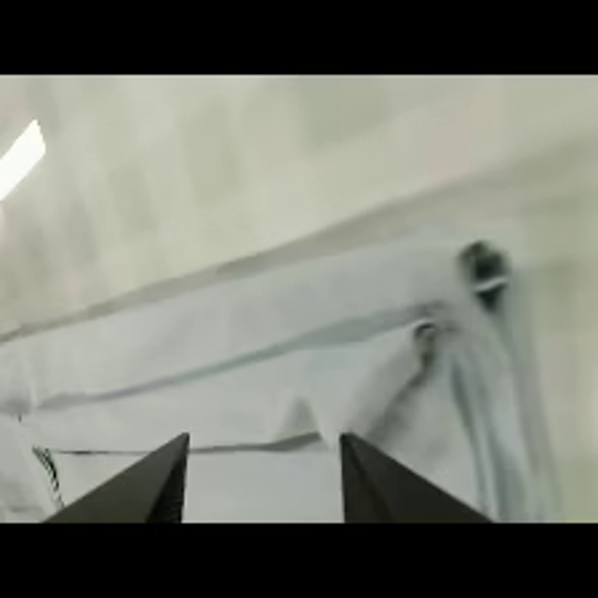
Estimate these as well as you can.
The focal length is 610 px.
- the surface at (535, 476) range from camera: 21 centimetres
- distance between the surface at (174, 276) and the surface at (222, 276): 4 centimetres
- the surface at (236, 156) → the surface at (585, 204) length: 15 centimetres
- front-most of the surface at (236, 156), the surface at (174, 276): the surface at (236, 156)
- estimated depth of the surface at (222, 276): 30 centimetres
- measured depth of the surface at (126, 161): 34 centimetres
